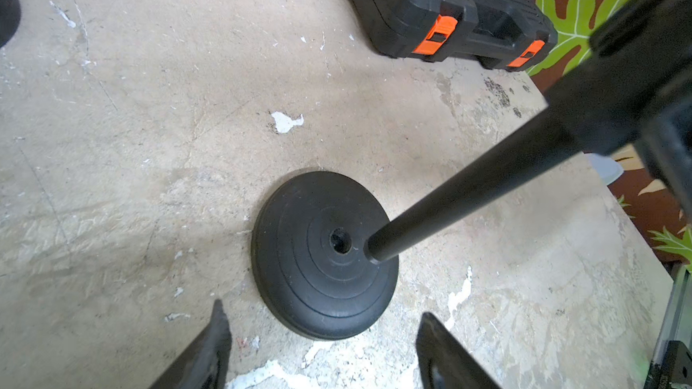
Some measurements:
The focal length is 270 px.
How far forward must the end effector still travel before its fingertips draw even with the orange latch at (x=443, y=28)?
approx. 29.9 centimetres
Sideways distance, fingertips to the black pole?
right: 6.7 centimetres
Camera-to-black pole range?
approx. 8.5 centimetres
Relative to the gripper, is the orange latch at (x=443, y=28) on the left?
nope
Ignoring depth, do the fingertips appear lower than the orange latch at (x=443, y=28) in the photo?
yep
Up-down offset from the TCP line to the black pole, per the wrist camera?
up: 5.8 centimetres
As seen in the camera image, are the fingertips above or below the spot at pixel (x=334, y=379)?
above
